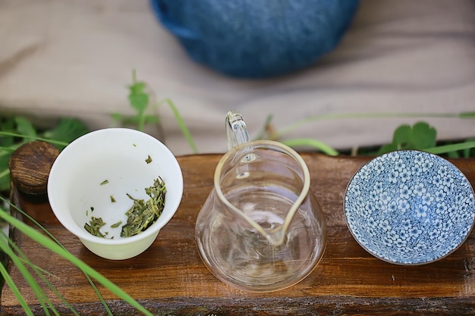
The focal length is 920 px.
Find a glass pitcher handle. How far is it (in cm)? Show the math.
Pixel: (236, 129)
Endpoints: (234, 110), (237, 145)
Apparent size = √((237 − 234)² + (145 − 110)²) = 35 px
True size ≈ 2.4 cm
Distance = focal length × true size / apparent size = 920 × 2.4 / 35 = 63.1 cm
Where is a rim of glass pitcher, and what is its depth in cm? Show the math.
Pixel: (257, 146)
Endpoints: (219, 160), (306, 197)
Apparent size = √((306 − 219)² + (197 − 160)²) = 95 px
True size ≈ 6.2 cm
Distance = focal length × true size / apparent size = 920 × 6.2 / 95 = 60.0 cm
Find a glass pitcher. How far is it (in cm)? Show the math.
Pixel: (259, 215)
Endpoints: (237, 112), (268, 291)
Apparent size = √((268 − 237)² + (291 − 112)²) = 182 px
True size ≈ 12.5 cm
Distance = focal length × true size / apparent size = 920 × 12.5 / 182 = 63.2 cm
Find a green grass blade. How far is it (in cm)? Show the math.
Pixel: (311, 144)
Endpoints: (281, 140), (338, 152)
Apparent size = √((338 − 281)² + (152 − 140)²) = 58 px
True size ≈ 5.1 cm
Distance = focal length × true size / apparent size = 920 × 5.1 / 58 = 80.9 cm
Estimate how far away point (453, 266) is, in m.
0.63
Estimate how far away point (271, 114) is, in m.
0.87
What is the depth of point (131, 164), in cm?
63.9
